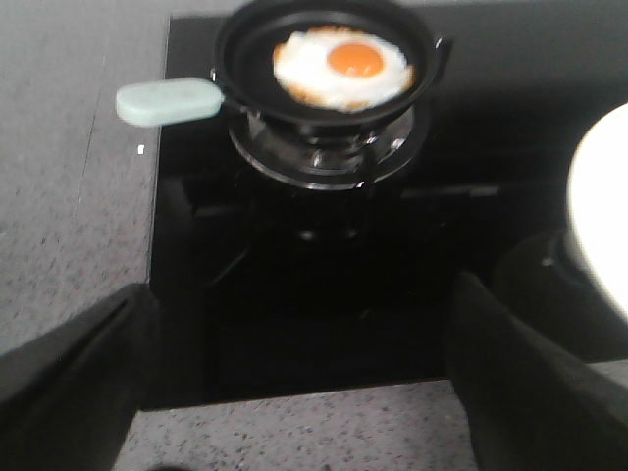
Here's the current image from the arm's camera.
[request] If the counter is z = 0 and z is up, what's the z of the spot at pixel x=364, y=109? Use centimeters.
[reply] 7
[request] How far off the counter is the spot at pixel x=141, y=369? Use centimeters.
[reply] 22
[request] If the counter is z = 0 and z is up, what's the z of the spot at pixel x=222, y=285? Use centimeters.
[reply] 0
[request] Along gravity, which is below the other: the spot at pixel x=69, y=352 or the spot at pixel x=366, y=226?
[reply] spot at pixel x=366, y=226
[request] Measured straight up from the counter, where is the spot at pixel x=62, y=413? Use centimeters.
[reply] 24
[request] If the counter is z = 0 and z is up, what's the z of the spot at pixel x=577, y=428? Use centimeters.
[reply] 24
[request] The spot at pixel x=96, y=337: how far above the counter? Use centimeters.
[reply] 23
